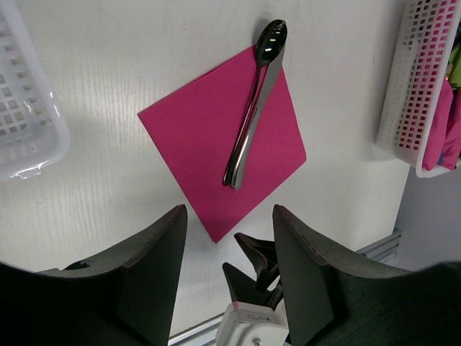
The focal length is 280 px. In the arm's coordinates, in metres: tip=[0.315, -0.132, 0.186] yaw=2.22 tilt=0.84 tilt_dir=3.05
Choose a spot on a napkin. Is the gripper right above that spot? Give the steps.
Napkin: pixel (192, 125)
Spot straight below the gripper: (126, 152)
Error right in the picture ~ 0.076 m
Error up in the picture ~ 0.020 m
Picture right, in the arm's axes = (cos(yaw), sin(yaw)) = (cos(2.22), sin(2.22)) = (-0.605, 0.797)
Picture up, in the arm's axes = (-sin(yaw), cos(yaw)) = (-0.797, -0.605)
Move = error right * picture right + error up * picture up = 0.076 * (-0.605, 0.797) + 0.020 * (-0.797, -0.605) = (-0.062, 0.048) m
New position = tip + move = (0.315, -0.132) + (-0.062, 0.048) = (0.253, -0.084) m
Length of the move = sqrt((-0.062)**2 + 0.048**2) = 0.078 m
Lined up (within 0.02 m)? 0.078 >= 0.02, so no
